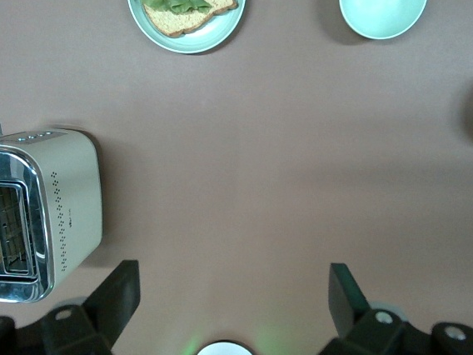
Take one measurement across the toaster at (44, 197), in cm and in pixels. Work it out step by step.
Actual size ≈ 28.0 cm
Edge pixels: (44, 129), (44, 297)
Size in pixels = 297 − 129 = 168 px
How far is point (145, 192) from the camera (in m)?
0.638
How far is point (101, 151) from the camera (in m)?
0.622
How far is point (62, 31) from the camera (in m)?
0.574
